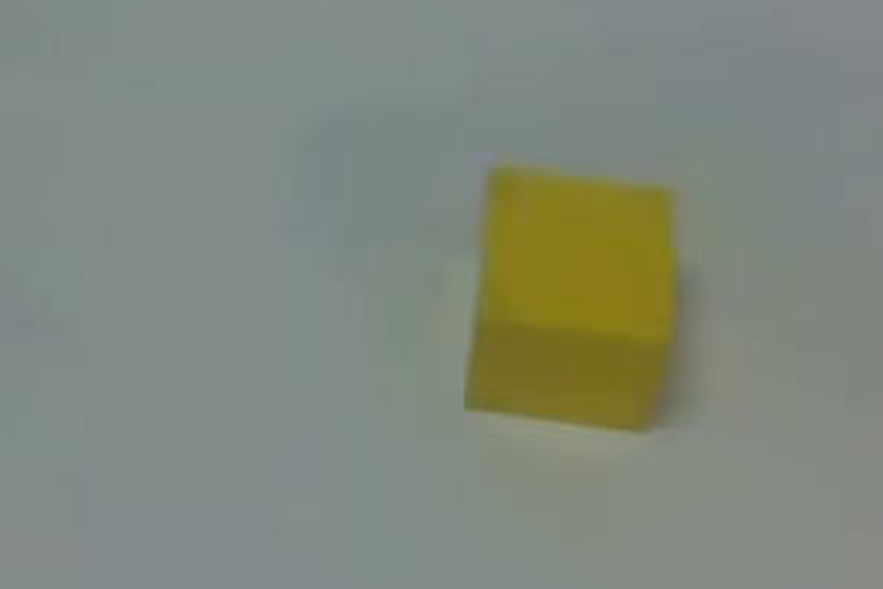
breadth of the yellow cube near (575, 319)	4.1 cm
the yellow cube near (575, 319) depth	37.6 cm
